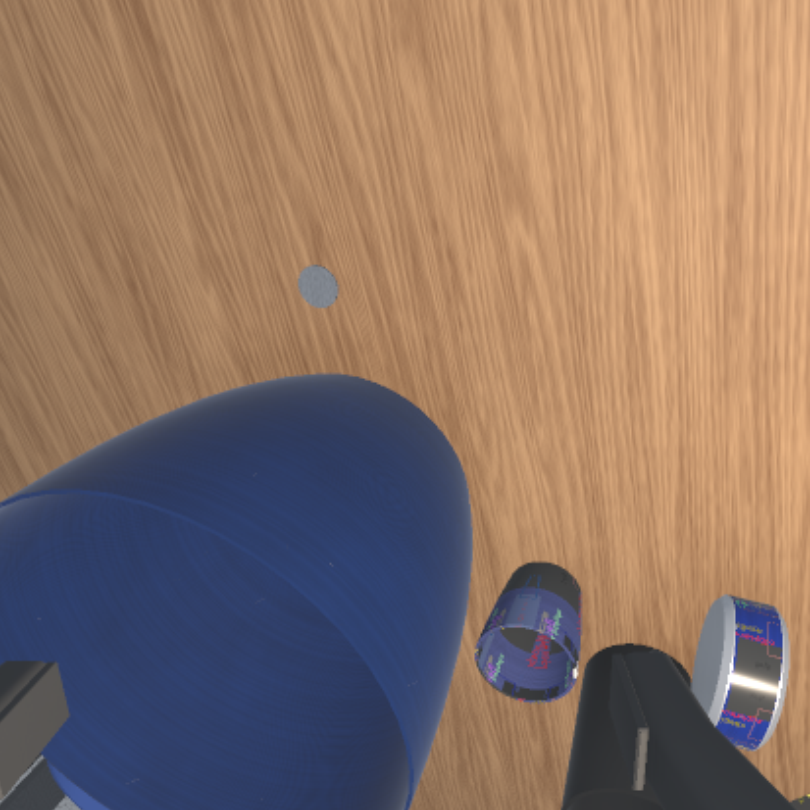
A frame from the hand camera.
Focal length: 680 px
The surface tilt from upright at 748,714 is 78°.
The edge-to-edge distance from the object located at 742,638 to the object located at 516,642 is 0.07 metres.
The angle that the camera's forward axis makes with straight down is 32°.
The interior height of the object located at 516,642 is 0.07 metres.
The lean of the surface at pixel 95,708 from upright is 2°.
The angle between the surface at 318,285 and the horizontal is 0°.
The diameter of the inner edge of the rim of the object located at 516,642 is 0.06 metres.
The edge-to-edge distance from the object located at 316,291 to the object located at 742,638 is 0.30 metres.
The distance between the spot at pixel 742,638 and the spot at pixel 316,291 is 0.32 metres.
